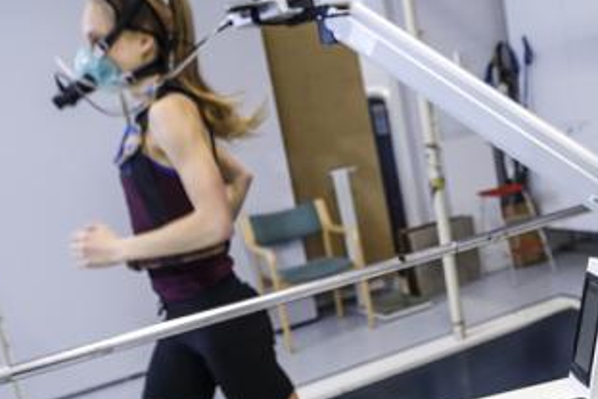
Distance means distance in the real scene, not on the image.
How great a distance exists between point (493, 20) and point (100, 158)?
2933 mm

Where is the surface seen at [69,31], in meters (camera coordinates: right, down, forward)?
(-1.16, -0.86, 4.52)

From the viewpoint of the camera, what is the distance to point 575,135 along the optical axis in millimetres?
5018

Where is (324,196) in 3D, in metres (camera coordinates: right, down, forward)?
(0.18, -0.01, 5.31)

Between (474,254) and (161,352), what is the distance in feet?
12.9

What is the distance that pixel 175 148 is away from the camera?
1.87m

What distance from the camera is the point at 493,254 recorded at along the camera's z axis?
5.59 m

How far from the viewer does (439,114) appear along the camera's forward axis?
5117mm

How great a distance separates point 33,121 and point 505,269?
10.3ft

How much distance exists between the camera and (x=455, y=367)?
11.7ft

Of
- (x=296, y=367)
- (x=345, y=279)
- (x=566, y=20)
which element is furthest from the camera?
(x=566, y=20)

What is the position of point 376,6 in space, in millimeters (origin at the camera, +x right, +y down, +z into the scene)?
(538, -1288, 5435)

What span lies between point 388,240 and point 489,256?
0.78 metres

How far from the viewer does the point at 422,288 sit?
16.9 feet

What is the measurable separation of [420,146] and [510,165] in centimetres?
68

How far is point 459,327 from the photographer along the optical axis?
390 centimetres

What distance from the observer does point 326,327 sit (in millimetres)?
4918

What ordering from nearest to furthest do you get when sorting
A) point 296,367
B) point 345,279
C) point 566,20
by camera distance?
1. point 345,279
2. point 296,367
3. point 566,20

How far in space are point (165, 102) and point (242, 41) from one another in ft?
10.2

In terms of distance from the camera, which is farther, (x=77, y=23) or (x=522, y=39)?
(x=522, y=39)

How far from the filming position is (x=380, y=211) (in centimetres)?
538

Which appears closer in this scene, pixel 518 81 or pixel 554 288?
pixel 554 288

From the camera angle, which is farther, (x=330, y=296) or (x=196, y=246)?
(x=330, y=296)
